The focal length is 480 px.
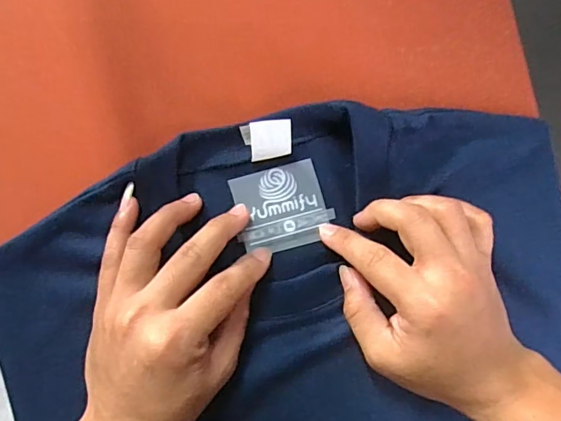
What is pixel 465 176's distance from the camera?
12.94 inches

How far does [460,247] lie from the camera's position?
0.942 feet

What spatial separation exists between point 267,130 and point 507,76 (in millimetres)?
182

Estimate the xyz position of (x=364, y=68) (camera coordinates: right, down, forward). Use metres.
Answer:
(0.059, -0.100, 0.335)

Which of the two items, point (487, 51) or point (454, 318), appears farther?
point (487, 51)

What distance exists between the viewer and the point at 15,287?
30.9 cm

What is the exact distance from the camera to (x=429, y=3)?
34.2 centimetres

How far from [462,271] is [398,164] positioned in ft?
0.289

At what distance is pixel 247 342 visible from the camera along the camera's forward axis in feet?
1.022

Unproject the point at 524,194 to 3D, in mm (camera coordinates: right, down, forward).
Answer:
(170, -12, 334)

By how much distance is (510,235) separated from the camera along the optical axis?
1.089ft

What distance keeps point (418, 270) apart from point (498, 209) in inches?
3.65

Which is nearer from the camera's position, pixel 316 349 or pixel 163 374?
pixel 163 374

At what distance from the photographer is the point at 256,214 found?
0.315 m

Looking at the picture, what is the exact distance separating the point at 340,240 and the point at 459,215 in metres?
0.073

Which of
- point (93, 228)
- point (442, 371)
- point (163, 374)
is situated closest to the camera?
point (163, 374)

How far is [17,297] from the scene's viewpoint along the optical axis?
30.9 cm

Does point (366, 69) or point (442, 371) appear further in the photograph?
point (366, 69)

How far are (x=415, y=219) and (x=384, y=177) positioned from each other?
0.055 metres

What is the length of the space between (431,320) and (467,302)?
23 millimetres

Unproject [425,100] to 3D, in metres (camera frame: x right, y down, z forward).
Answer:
(0.102, -0.077, 0.337)

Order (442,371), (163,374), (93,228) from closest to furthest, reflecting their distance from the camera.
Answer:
(163,374) < (442,371) < (93,228)

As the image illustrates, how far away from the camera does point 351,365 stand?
12.55 inches
